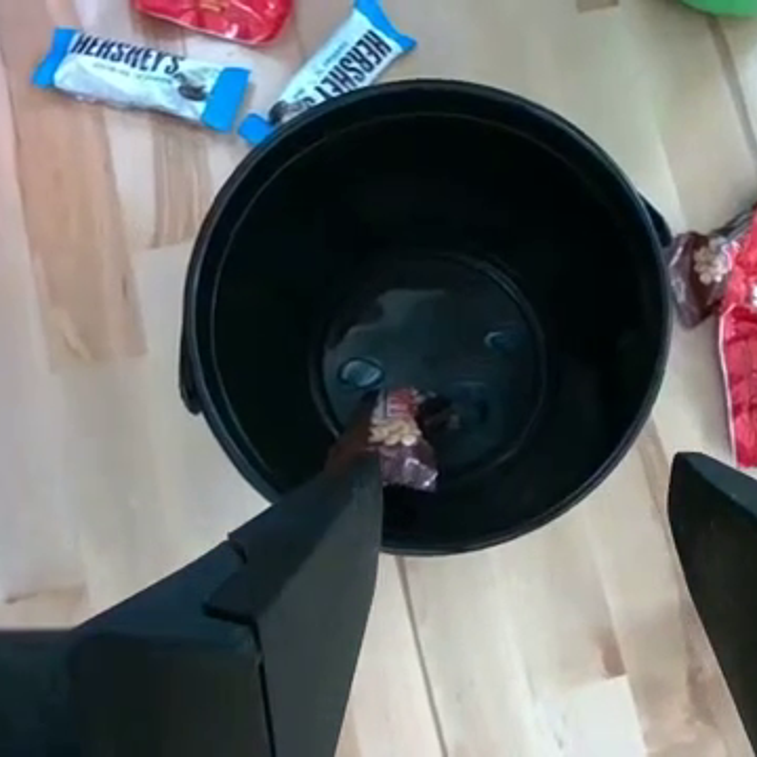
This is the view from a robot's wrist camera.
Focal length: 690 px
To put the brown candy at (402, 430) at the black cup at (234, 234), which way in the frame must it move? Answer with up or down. up
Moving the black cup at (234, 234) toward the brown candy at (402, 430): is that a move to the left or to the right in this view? right
